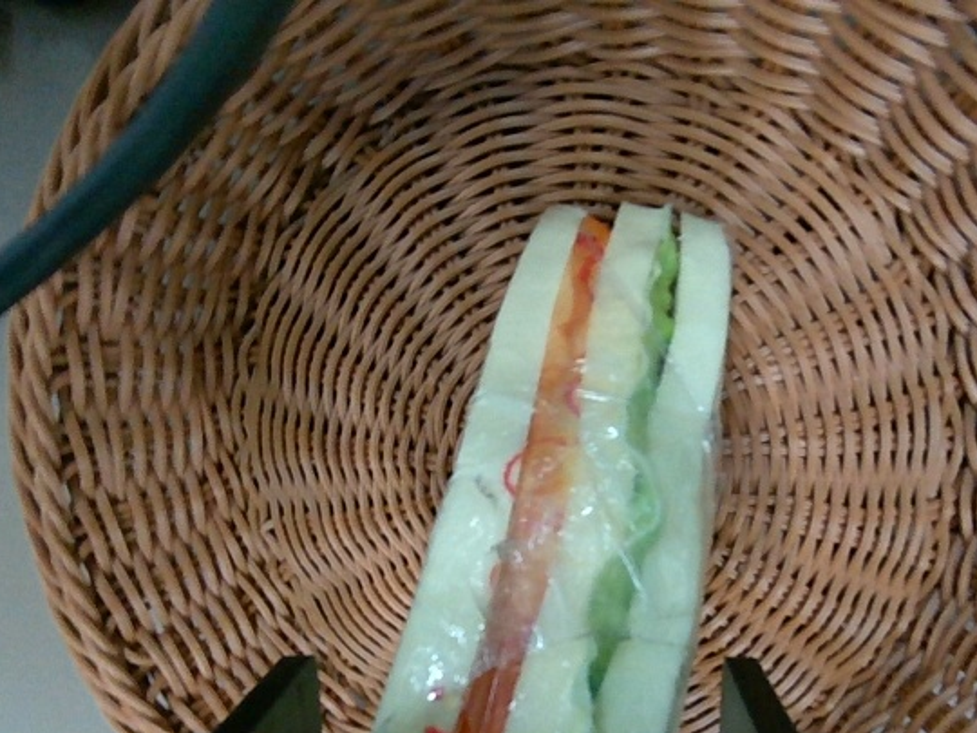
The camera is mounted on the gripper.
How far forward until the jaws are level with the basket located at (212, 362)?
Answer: 2.6 inches
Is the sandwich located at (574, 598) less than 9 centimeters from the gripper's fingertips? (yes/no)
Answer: Yes
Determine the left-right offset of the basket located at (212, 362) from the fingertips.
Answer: 4.0 inches left
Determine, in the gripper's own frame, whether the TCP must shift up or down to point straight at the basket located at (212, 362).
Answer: Up
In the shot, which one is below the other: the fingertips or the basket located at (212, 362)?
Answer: The fingertips
